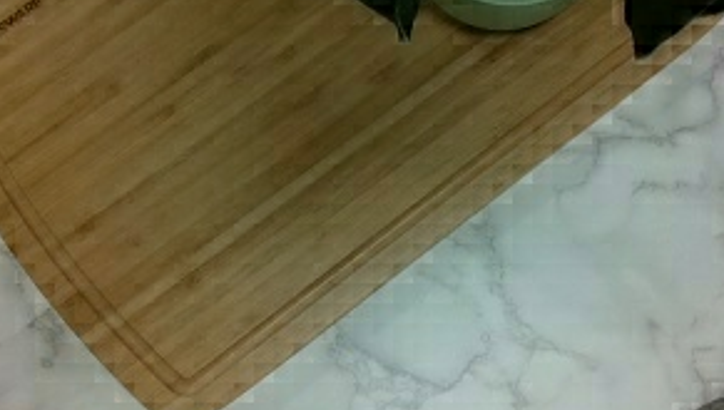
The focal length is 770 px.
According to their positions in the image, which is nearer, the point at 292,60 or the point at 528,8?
the point at 528,8

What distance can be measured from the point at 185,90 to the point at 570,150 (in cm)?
22.2

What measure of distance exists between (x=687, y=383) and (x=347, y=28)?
0.891ft

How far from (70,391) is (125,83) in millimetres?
176

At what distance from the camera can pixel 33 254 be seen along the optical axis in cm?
43.0

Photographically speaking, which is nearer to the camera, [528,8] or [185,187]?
[528,8]

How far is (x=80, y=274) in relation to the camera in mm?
427

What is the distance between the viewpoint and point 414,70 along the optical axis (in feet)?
1.400

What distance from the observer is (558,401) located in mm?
424

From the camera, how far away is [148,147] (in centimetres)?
43.1

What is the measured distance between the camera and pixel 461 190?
42.5 centimetres

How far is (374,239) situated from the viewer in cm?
42.4

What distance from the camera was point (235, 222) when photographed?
426 millimetres

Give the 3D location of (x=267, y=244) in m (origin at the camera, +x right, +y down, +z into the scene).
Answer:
(-0.052, 0.022, 0.424)

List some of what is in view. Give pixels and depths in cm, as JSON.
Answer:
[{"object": "cutting board", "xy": [245, 147], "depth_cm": 42.8}]

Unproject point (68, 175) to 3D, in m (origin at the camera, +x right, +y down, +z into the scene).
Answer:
(-0.164, -0.017, 0.432)

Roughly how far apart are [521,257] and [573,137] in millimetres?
73
